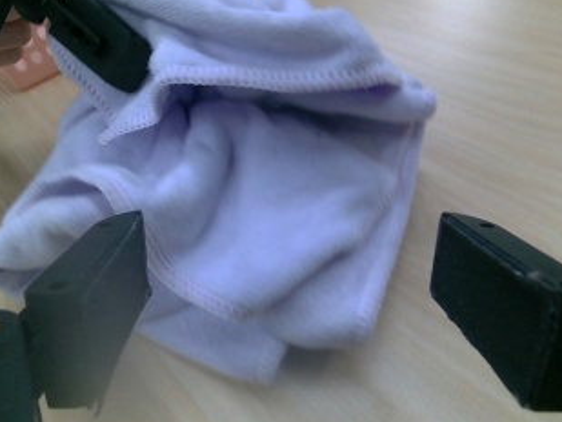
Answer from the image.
Locate the towel with one point.

[251, 190]

Q: distance between the spot at [71, 391] and the spot at [351, 200]?

Estimated: 129mm.

What's the distance to the spot at [402, 197] from the camera position?

Its depth is about 193mm.

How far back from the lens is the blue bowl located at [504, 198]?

The camera can't see the blue bowl from here.

